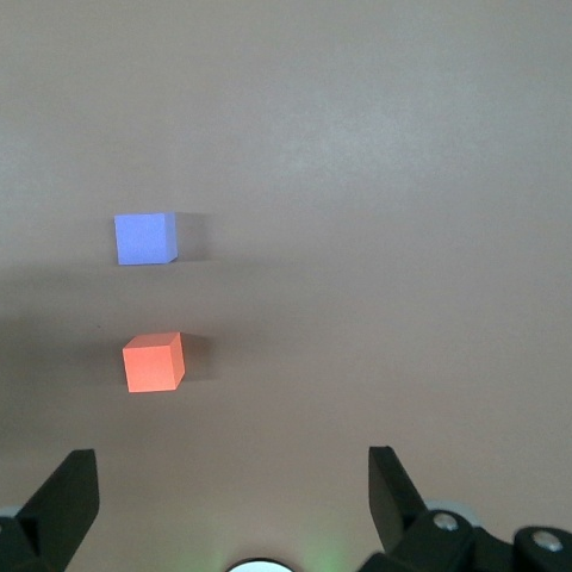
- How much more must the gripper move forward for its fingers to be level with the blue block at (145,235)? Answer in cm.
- 41cm
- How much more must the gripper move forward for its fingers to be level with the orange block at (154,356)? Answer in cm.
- 42cm
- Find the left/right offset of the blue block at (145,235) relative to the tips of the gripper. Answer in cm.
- 13cm to the left
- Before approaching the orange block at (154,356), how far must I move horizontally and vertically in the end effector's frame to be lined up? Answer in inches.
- 5in to the left / 3in down
